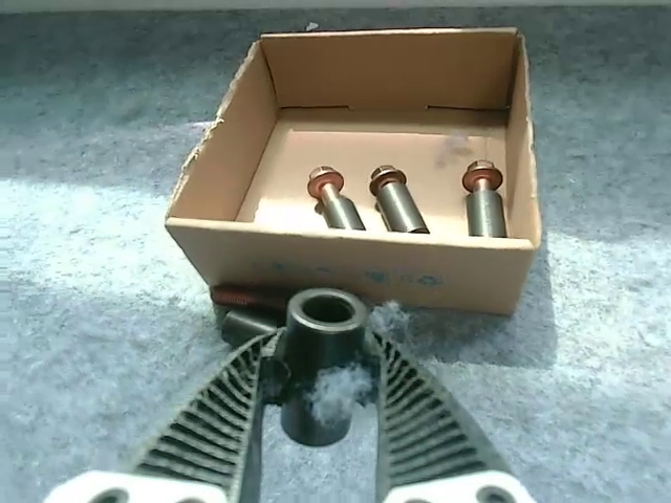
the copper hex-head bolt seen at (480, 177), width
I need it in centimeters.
1.9cm
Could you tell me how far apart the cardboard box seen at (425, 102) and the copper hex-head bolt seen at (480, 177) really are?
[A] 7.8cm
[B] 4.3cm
A
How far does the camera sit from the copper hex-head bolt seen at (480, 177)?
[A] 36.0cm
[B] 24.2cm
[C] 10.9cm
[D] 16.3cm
B
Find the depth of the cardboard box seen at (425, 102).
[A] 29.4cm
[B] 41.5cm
A
